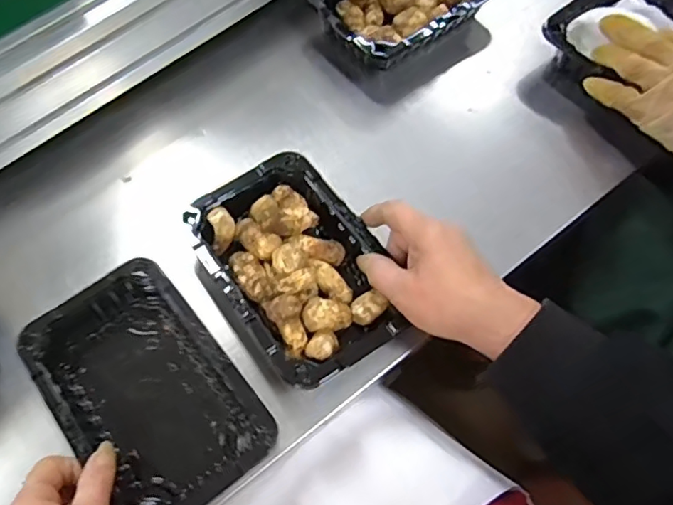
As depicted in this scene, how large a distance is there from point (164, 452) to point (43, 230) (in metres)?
0.237

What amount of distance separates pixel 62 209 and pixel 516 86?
17.97 inches

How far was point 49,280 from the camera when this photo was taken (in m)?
0.472

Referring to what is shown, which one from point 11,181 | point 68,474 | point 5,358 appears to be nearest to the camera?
point 68,474

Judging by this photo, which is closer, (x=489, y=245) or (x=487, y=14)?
(x=489, y=245)

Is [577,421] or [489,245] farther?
[489,245]

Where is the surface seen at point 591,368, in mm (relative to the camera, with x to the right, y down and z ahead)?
(160, 77, 389)

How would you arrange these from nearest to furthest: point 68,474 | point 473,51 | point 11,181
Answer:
point 68,474
point 11,181
point 473,51

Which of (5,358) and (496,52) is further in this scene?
(496,52)

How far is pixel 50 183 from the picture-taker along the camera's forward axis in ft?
1.667

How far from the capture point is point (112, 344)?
1.434 ft

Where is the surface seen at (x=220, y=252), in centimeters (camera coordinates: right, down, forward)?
(-10.3, 0.0, 47.7)

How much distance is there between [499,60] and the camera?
61.4cm

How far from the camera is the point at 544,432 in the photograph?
1.272ft

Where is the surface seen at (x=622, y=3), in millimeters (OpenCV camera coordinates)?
(262, -233, 602)

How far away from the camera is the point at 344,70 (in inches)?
23.34

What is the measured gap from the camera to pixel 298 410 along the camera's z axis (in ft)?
1.433

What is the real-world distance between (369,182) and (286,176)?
0.101 meters

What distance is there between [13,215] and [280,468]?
0.333 meters

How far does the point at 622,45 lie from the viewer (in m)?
0.557

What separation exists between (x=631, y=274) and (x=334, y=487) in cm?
34.1

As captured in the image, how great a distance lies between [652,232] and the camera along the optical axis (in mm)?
579
